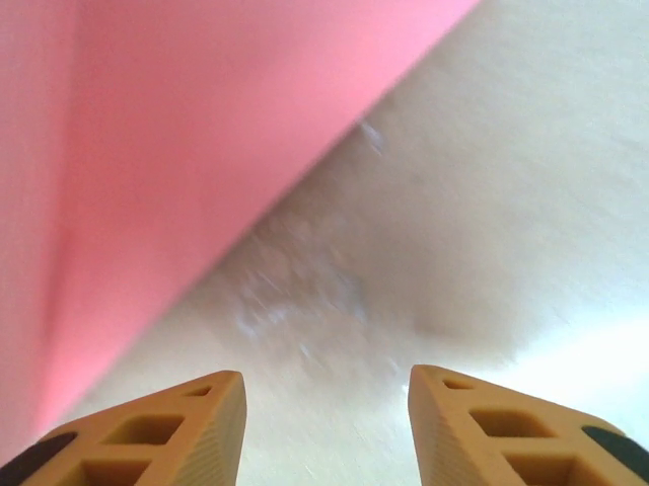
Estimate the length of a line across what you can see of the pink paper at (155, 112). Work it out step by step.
Physical span ≈ 7.7 cm
Edge pixels: (75, 32), (259, 216)
Apparent span = √((259 - 75)² + (216 - 32)²) = 260 px
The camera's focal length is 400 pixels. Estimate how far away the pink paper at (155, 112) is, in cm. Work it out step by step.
Depth = focal length × physical span / apparent span = 400 × 7.7 / 260 = 11.8 cm
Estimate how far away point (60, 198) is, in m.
0.129
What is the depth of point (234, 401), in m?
0.086
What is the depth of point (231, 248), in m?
0.119
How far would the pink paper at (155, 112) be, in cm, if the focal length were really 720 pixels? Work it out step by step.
Depth = focal length × physical span / apparent span = 720 × 7.7 / 260 = 21.3 cm
